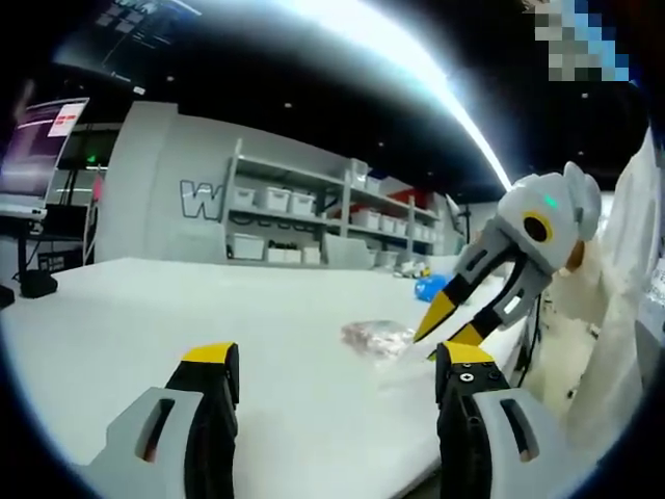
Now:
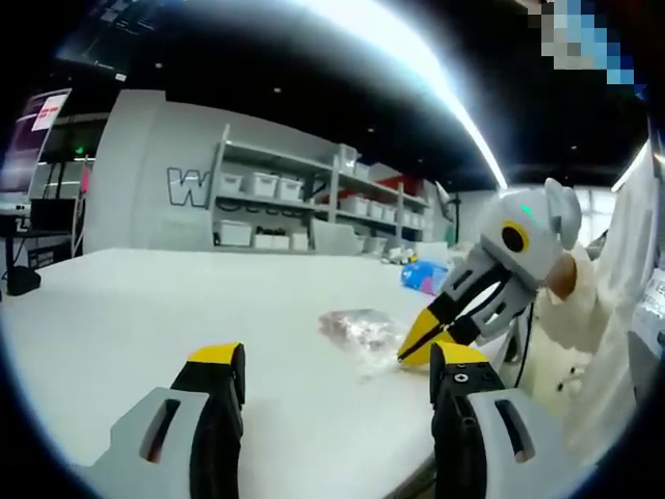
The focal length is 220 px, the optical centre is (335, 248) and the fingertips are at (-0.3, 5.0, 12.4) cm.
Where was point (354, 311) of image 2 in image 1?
[373, 322]
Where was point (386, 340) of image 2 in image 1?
[403, 349]
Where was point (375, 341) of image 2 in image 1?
[393, 350]
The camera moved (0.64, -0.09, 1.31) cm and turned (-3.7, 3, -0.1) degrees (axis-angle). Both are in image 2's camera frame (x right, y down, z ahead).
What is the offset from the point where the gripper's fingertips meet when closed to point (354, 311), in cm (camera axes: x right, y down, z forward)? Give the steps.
Same point in image 1: (373, 322)
Lens distortion: small
Without the rotation = (373, 322) rotated by (3.7, -3, 0.1) degrees = (361, 306)
Parallax in x = 361 - 354 = 7 px, too small to triangulate
Depth by eye ≈ 25.8 cm
Right of the camera ≈ 2.4 cm
Down from the camera ≈ 7.5 cm
Offset = (right, down, depth) - fingertips = (2.4, 7.5, 25.8) - (-0.3, 5.0, 12.4) = (2.7, 2.5, 13.4) cm
If I closed now, would that point be between the fingertips? no
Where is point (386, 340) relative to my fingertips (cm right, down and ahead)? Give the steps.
Same point in image 1: (403, 349)
Lens distortion: too large to triangulate
Depth by eye ≈ 20.5 cm
Right of the camera ≈ 5.2 cm
Down from the camera ≈ 9.3 cm
Offset = (right, down, depth) - fingertips = (5.2, 9.3, 20.5) - (-0.3, 5.0, 12.4) = (5.5, 4.3, 8.1) cm
If I closed now, would that point be between the fingertips? no
